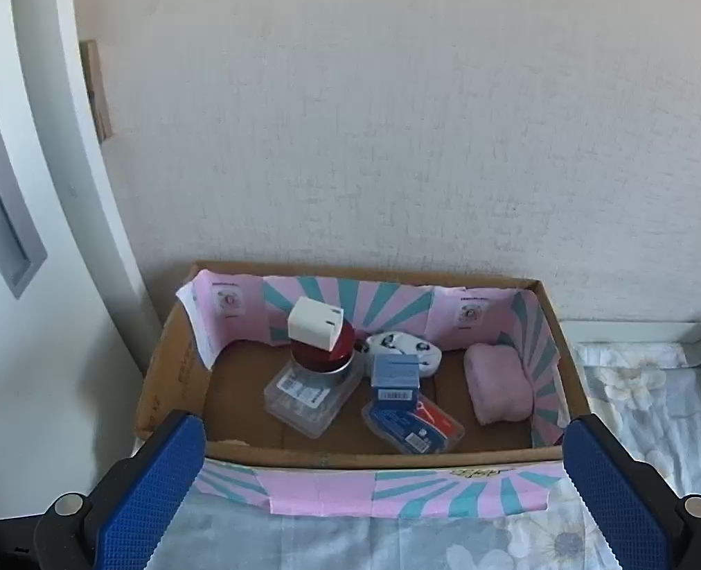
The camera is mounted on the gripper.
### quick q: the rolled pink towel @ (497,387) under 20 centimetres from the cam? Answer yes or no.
No.

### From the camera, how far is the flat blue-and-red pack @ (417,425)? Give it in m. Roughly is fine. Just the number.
0.35

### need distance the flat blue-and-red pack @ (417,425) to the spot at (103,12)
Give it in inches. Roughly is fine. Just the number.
17

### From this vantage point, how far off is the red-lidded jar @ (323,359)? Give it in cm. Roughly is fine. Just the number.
35

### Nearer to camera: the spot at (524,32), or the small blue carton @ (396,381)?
spot at (524,32)

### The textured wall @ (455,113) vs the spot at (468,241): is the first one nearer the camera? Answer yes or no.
Yes.

